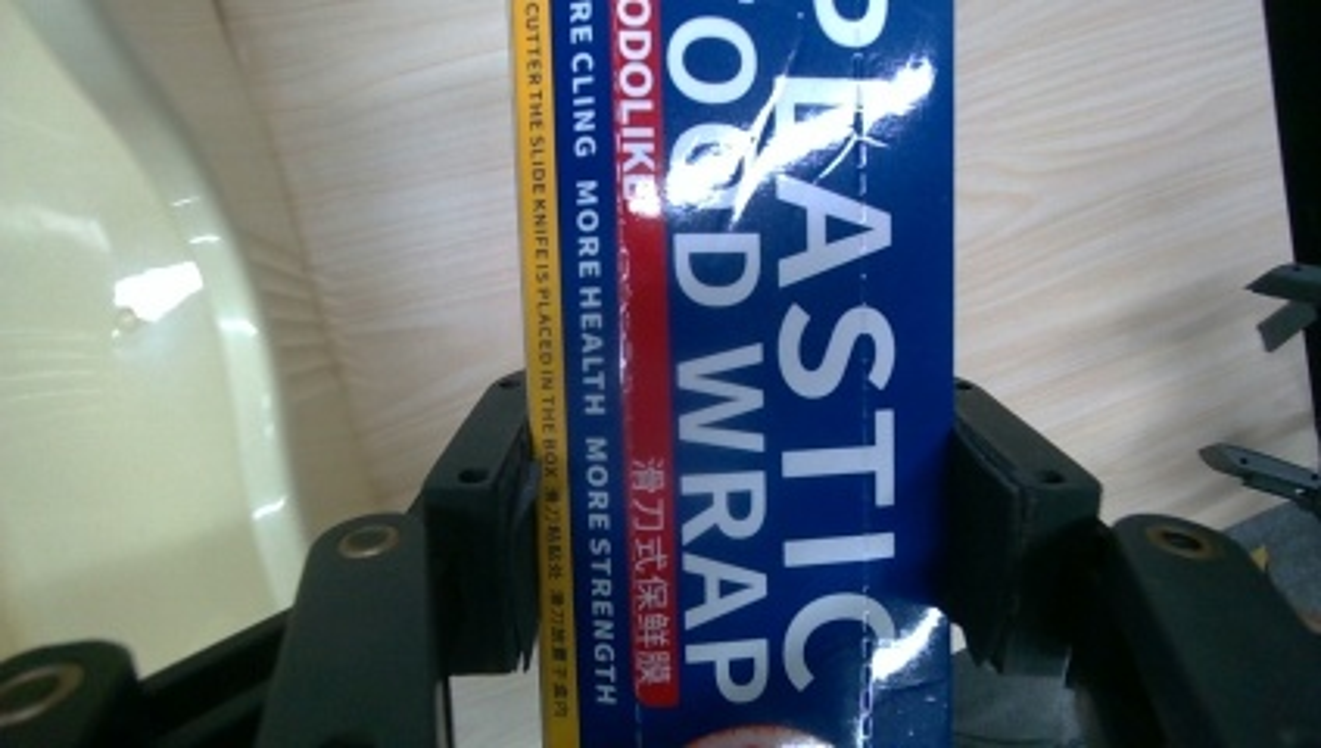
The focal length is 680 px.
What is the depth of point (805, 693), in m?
0.085
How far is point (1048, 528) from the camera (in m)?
0.072
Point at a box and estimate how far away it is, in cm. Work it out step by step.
Position in the image: (736, 126)
Edges: (531, 374), (951, 374)
Apparent size = 951 - 531 = 420 px
Actual size ≈ 5.2 cm
Distance from the camera = focal length * actual size / apparent size = 680 * 5.2 / 420 = 8.4 cm
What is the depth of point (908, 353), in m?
0.083
